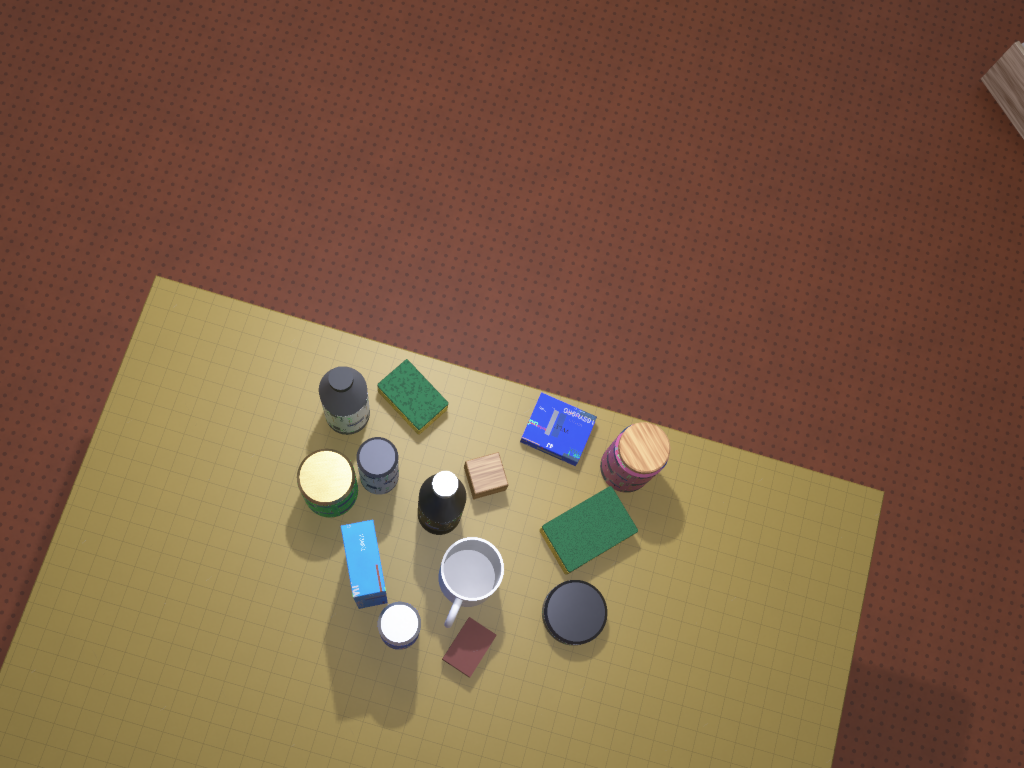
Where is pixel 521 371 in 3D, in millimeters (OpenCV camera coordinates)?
(19, -25, 2337)

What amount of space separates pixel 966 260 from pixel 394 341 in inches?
48.53

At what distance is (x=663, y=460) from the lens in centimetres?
149.1

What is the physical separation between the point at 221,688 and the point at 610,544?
0.54 meters

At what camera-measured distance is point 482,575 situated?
5.153 feet

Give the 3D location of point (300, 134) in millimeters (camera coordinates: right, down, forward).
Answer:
(-441, -520, 2426)

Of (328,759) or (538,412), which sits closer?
(328,759)

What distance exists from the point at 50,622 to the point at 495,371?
41.47 inches

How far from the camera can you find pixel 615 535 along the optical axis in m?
1.57

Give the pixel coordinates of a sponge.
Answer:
[588,530]

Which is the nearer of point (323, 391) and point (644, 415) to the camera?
point (323, 391)

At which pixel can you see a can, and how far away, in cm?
(378, 465), 146.5 cm

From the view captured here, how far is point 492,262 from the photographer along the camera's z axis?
2.39 m

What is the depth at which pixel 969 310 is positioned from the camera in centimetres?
246.1

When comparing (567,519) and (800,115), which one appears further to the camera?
(800,115)

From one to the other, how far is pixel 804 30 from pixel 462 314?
102.6 centimetres

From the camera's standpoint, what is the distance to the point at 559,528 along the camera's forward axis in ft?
5.12

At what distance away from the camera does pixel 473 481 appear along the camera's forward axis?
61.37 inches

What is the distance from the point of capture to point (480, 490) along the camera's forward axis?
1557mm
